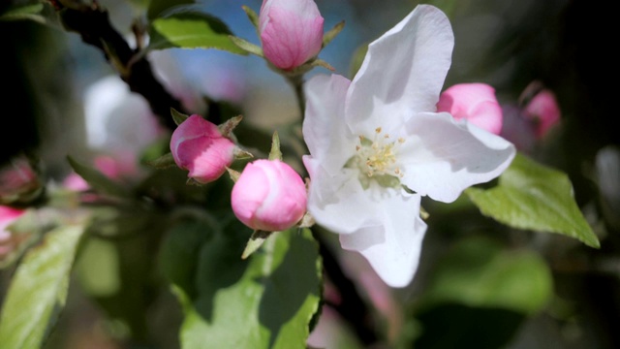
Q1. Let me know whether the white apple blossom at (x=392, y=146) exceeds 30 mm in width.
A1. yes

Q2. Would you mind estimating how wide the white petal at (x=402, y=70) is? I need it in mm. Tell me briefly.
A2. Around 13 mm across.

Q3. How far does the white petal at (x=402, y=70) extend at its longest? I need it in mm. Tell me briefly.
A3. Approximately 21 mm.

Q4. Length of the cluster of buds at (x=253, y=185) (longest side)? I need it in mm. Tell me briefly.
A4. Estimated 23 mm.

